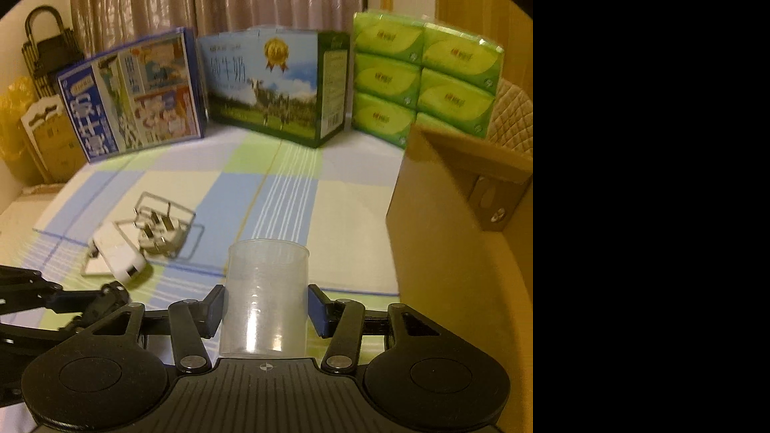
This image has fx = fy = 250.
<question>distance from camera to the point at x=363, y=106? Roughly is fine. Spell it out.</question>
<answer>Forty centimetres.</answer>
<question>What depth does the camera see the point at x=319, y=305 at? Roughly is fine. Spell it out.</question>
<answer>Eleven centimetres.</answer>
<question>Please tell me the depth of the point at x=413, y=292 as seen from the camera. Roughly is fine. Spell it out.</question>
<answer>Eighteen centimetres.</answer>
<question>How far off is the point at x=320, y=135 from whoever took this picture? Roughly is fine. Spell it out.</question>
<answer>Thirty-nine centimetres.</answer>
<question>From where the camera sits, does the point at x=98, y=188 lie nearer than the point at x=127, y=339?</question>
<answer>No.</answer>
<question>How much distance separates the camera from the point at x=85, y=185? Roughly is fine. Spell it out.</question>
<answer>Thirty-nine centimetres.</answer>
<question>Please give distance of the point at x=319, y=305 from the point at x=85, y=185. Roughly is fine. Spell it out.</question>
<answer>Forty-eight centimetres.</answer>
